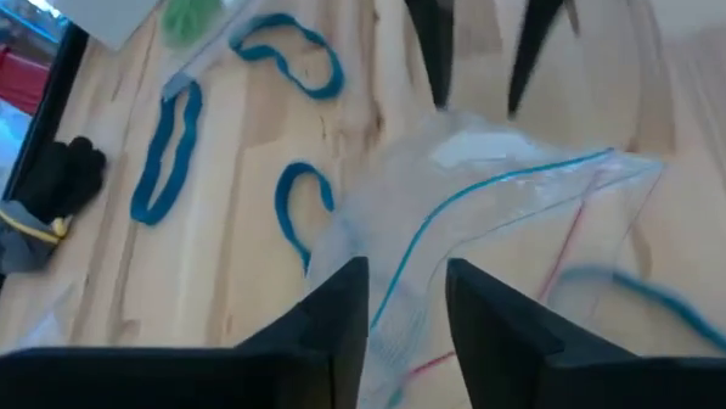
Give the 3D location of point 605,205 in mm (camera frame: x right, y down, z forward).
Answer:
(130, 0, 206)

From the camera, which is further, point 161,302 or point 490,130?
point 161,302

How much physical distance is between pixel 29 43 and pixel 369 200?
5.926 feet

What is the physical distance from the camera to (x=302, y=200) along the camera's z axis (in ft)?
0.975

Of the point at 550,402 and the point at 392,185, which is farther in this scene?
the point at 392,185

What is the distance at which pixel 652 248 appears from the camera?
0.190m

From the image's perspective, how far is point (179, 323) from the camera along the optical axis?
30.5 cm

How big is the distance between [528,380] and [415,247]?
0.576ft

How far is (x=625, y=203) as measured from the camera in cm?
20.2

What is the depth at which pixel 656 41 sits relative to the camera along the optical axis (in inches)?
8.90

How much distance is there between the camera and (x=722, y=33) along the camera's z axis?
0.212m

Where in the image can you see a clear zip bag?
(515, 194)

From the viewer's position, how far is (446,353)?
0.214 metres

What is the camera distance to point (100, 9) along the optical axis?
48.1 cm

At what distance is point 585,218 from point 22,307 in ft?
1.682

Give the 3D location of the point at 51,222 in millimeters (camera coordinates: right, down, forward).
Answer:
(-315, 18, 402)

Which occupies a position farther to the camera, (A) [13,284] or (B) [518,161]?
(A) [13,284]

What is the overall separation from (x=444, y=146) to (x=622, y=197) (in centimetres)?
10.7
